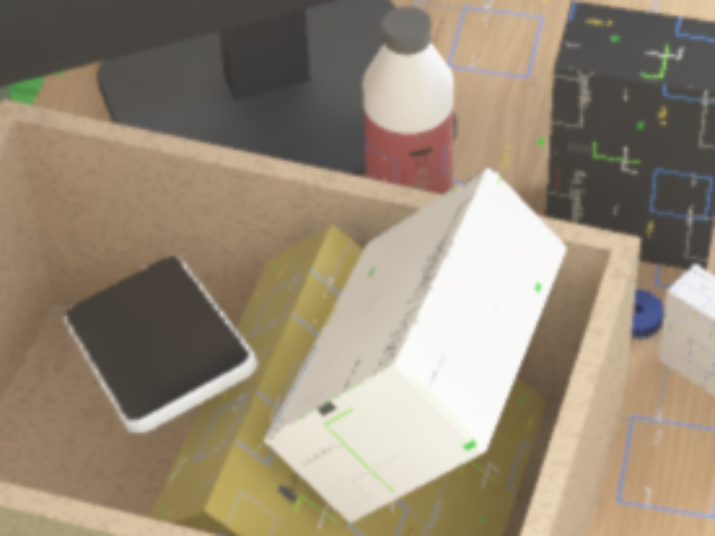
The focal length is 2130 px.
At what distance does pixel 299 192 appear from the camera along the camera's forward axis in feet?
3.964

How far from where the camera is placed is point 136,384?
3.778 ft

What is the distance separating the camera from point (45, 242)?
1.320 meters

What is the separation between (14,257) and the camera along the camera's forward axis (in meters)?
1.286

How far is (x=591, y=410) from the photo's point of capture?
1113mm

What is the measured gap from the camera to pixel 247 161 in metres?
1.212

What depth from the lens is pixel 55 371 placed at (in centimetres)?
133.1

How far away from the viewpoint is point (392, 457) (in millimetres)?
1053

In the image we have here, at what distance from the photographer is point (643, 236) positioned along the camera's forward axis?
1358mm
